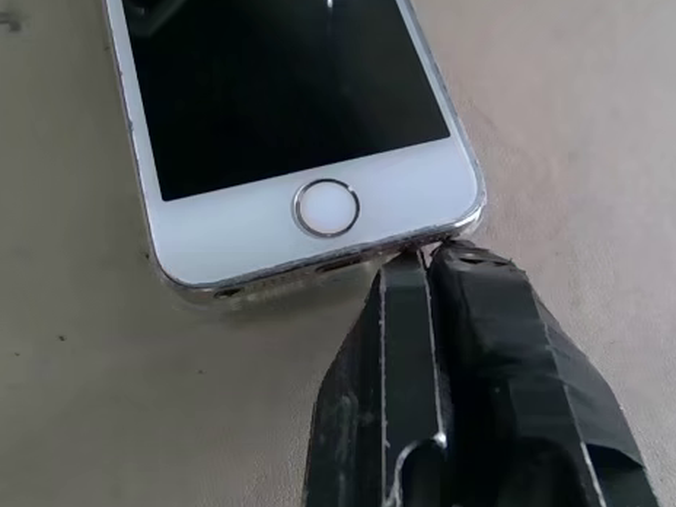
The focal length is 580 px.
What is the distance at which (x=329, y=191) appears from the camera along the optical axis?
9.9 centimetres

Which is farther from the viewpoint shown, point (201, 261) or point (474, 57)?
point (474, 57)

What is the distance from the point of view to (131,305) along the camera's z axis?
0.350 ft

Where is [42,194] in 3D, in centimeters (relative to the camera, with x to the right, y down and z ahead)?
(-5.5, -1.1, 11.0)

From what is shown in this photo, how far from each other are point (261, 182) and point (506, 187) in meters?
0.05

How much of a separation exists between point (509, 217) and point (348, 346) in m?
0.06

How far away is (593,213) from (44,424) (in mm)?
112

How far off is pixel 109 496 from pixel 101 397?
0.02m

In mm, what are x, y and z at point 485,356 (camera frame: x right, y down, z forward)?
(16, 11, 64)

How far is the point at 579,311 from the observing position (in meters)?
0.12

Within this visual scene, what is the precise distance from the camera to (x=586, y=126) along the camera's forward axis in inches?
4.97

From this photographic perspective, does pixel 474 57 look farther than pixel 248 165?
Yes

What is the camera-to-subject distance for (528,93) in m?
0.13

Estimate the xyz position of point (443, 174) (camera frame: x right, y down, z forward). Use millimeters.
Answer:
(19, -14, 102)

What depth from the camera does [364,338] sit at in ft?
0.23

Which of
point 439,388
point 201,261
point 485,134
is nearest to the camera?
point 439,388

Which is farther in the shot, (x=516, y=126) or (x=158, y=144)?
(x=516, y=126)

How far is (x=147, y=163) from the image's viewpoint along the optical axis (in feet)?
0.32

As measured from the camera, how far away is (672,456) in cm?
10.8

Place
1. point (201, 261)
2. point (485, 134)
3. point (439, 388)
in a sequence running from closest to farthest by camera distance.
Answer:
point (439, 388) < point (201, 261) < point (485, 134)

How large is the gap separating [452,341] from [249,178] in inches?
1.84

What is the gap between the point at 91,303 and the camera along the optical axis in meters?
0.11

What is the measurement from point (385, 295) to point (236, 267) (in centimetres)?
2.9
